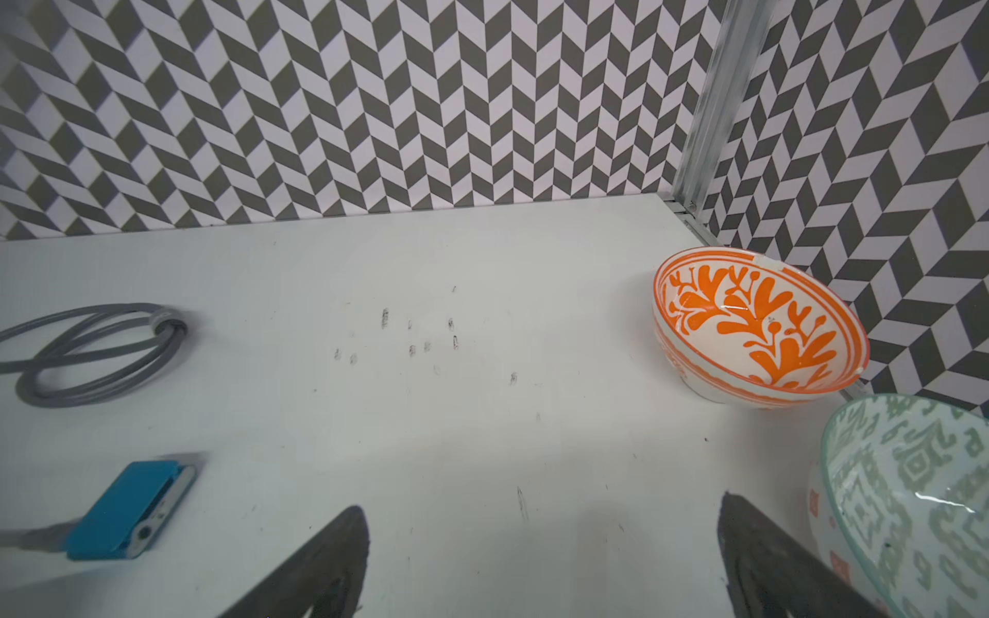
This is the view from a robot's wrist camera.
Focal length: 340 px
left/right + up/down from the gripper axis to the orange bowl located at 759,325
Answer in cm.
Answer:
17.8 centimeters to the right, 3.2 centimeters down
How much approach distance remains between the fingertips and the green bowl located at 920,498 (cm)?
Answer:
around 5.5 centimeters
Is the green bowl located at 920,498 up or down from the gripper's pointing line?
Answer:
down
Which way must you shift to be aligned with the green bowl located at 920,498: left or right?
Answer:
right
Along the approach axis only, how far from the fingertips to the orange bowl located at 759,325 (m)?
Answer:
around 0.175 meters
